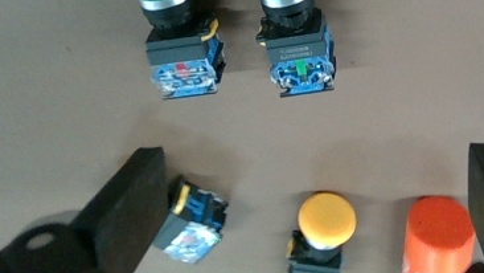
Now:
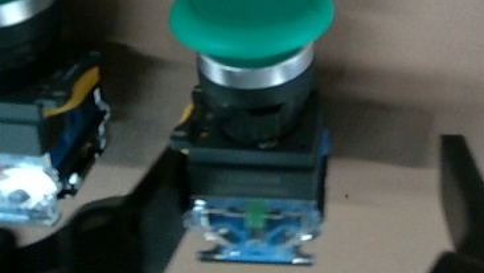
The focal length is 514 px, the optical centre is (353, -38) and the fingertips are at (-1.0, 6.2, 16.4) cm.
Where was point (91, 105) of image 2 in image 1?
[216, 40]
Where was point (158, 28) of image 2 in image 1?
out of view
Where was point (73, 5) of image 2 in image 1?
out of view
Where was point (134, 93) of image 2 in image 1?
[234, 31]
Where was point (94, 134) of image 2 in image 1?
[220, 54]
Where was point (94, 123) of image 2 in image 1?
[220, 49]
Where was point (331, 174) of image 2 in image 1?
[339, 53]
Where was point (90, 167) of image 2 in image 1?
[222, 72]
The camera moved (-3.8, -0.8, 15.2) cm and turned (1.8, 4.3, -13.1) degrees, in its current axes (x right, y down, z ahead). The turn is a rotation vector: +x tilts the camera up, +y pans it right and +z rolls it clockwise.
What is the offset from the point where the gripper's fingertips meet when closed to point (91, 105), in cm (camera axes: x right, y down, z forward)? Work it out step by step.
In image 1: (216, 40)
Lens distortion: small
Corrected for the turn = (216, 40) rotated by (-1.8, -4.3, 13.1) degrees = (157, 20)
Shift in y = 20 - 105 = -85 px
Pixels from centre = 20 - (-38) = 58 px
Depth = (focal length * move down - pixels from centre * move ahead) / shift = (514 * (-0.8) - 58 * 15.2) / (-85) = (-411.2 - 881.6) / (-85) = -1292.8 / (-85) = 15.2 cm
Right of the camera = (x - centre x) * depth / focal length = (91 - 353) * 15.2 / 514 = -7.7 cm
Down from the camera = (y - centre y) * depth / focal length = (105 - (-38)) * 15.2 / 514 = 4.2 cm
Offset = (right, down, depth) - fingertips = (-7.7, 4.2, 15.2) - (-1.0, 6.2, 16.4) = (-6.7, -2.0, -1.2) cm
Between the fingers? no
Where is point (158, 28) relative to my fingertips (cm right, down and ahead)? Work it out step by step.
In image 1: out of view, so can't triangulate
Depth ~ 14.8 cm
Right of the camera = (x - centre x) * depth / focal length = (158 - 353) * 14.8 / 514 = -5.6 cm
Down from the camera = (y - centre y) * depth / focal length = (28 - (-38)) * 14.8 / 514 = 1.9 cm
Offset = (right, down, depth) - fingertips = (-5.6, 1.9, 14.8) - (-1.0, 6.2, 16.4) = (-4.6, -4.3, -1.6) cm
Between the fingers? no
